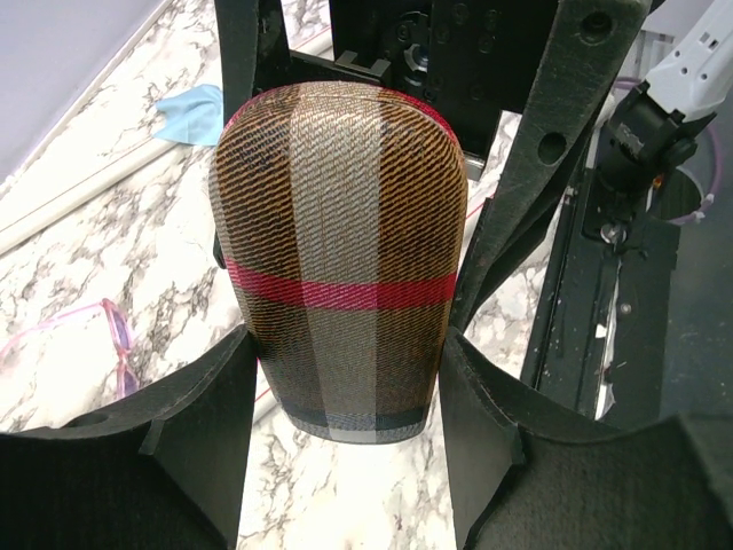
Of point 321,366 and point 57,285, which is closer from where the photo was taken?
point 321,366

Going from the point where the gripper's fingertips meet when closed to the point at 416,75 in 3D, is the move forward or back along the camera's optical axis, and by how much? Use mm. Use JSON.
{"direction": "forward", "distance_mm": 32}

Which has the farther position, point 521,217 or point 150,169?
point 150,169

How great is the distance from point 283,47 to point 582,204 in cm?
51.0

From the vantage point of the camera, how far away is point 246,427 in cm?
12.4

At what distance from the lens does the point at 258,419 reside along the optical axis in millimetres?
465

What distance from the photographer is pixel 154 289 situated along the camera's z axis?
0.538 m

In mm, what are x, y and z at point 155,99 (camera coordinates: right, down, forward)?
(-324, -273, 670)

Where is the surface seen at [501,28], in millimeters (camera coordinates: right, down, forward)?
(41, -79, 139)

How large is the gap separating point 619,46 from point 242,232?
106 mm

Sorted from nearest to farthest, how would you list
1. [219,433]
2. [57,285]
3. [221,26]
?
[219,433], [221,26], [57,285]

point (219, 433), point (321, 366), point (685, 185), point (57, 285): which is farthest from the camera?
point (685, 185)

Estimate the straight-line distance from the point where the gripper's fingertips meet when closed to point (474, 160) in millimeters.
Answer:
101

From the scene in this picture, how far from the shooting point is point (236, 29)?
15.6 centimetres

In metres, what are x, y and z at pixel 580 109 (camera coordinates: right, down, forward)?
(0.059, -0.048, 0.126)

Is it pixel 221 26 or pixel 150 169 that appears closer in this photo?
pixel 221 26

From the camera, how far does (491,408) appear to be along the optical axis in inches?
3.23

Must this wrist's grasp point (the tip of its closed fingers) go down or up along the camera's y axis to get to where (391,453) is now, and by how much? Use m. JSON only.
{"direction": "down", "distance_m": 0.157}

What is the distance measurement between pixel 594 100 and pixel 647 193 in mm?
538

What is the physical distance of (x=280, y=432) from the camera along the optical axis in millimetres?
467

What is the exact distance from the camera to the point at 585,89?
0.122 meters

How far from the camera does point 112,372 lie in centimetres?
49.6

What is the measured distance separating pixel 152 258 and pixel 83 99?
1.053ft

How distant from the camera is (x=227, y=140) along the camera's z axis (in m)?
0.094

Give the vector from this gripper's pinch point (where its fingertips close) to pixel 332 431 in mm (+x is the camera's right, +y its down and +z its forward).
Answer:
(-6, 33, 5)

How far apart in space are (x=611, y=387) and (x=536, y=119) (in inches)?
17.07

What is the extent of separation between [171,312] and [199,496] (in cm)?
48.0
